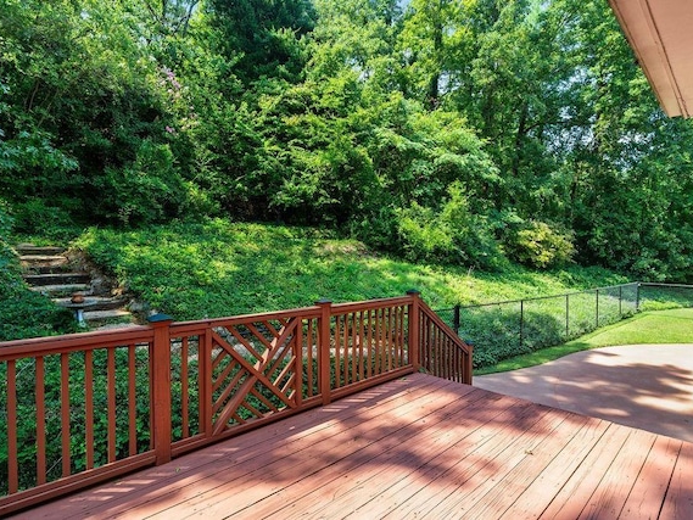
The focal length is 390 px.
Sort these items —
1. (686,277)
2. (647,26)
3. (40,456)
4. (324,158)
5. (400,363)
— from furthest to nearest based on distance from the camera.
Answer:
(686,277), (324,158), (400,363), (40,456), (647,26)

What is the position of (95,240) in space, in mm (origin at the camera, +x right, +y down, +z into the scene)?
(-4243, -330, 6723)

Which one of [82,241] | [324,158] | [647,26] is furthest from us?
[324,158]

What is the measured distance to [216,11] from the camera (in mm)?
11677

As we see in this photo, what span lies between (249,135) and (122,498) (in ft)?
30.5

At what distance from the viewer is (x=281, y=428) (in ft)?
9.87

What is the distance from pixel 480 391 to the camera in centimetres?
384

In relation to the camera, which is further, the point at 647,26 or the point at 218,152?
the point at 218,152

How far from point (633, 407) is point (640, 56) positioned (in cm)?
445

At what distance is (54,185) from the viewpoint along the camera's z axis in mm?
7663

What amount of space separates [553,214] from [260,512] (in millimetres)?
15984

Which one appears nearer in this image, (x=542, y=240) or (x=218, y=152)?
(x=218, y=152)

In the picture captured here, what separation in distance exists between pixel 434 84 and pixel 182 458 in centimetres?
1605

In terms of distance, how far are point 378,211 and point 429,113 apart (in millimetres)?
4772

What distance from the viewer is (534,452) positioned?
103 inches

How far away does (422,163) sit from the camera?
1139 cm

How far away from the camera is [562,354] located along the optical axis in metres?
7.22

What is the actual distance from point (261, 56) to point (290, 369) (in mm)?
11085

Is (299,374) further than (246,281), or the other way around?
(246,281)

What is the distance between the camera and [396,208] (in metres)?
11.1

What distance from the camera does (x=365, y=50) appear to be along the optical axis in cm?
1457

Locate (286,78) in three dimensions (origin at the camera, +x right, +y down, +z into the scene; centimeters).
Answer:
(-175, -534, 1157)

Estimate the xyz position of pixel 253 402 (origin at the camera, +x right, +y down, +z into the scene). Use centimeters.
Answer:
(-101, 156, 430)
